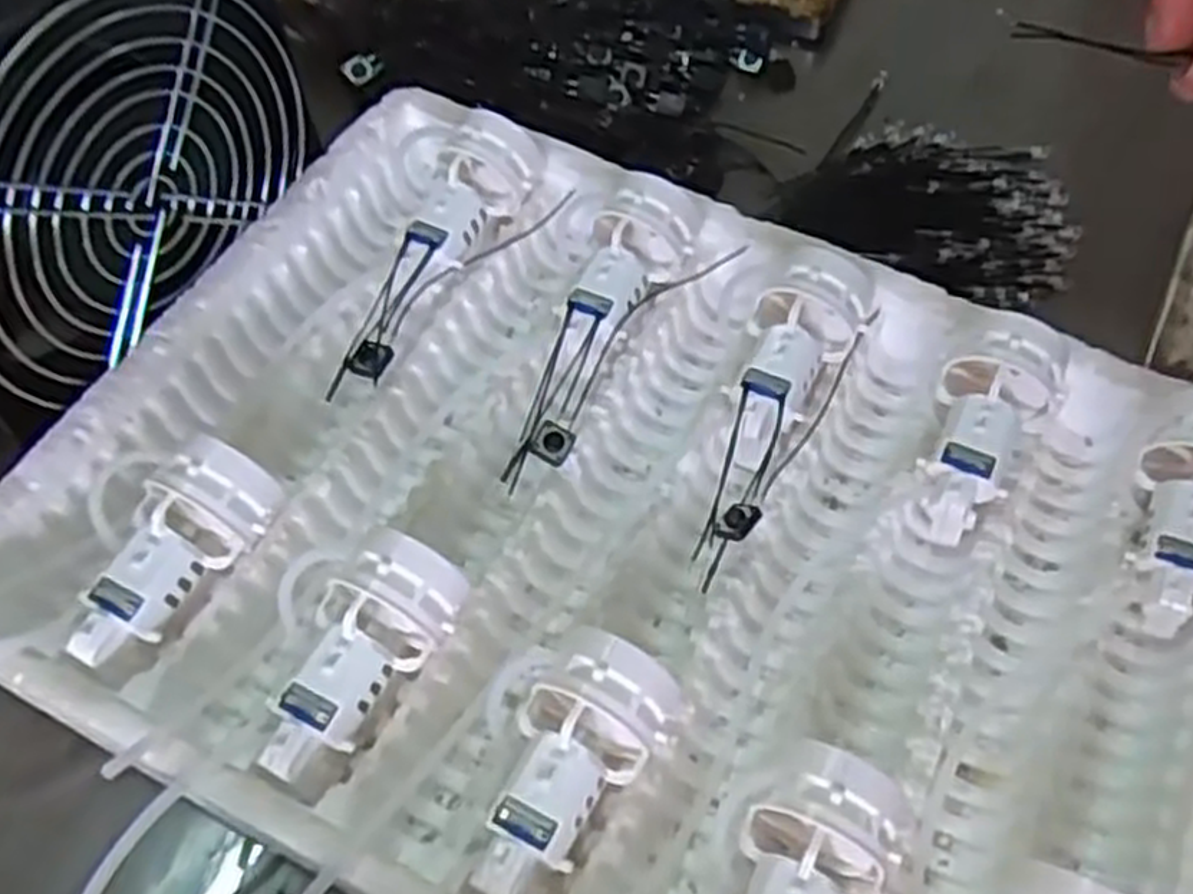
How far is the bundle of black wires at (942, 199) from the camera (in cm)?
44.0
